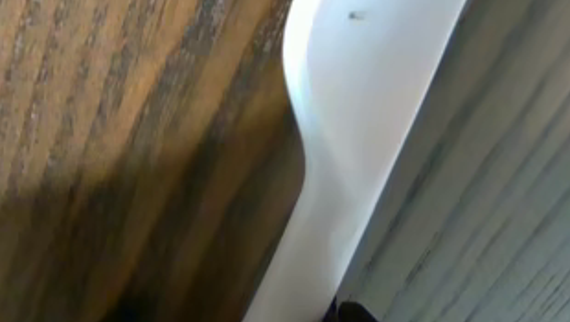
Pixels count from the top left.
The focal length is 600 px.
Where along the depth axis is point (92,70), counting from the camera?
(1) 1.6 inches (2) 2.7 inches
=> 2
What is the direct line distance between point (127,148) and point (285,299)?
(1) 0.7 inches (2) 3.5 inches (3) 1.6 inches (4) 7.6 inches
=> 3
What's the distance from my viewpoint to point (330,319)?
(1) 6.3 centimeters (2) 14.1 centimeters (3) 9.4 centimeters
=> 3
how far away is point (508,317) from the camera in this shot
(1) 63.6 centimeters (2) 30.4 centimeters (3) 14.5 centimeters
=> 3
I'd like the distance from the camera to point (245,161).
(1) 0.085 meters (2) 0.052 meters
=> 1
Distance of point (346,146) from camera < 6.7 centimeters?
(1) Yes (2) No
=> 2
